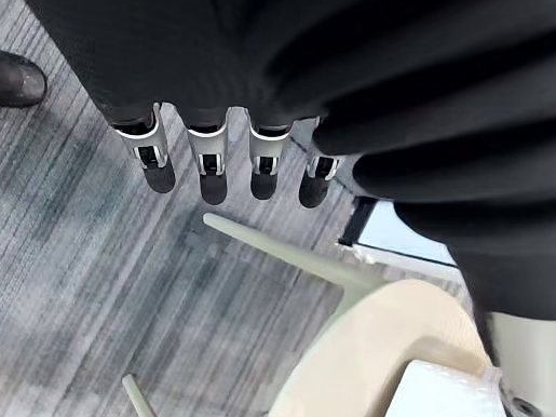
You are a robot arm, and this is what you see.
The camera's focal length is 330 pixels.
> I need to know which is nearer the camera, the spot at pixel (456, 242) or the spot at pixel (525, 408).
Of the spot at pixel (456, 242) and the spot at pixel (525, 408), the lower depth value goes to the spot at pixel (456, 242).
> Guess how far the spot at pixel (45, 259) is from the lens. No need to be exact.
The camera sees the spot at pixel (45, 259) at a depth of 54 cm.
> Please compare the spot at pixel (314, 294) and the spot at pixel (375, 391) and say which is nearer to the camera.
Measured from the camera, the closer of the spot at pixel (314, 294) and the spot at pixel (375, 391) is the spot at pixel (375, 391).
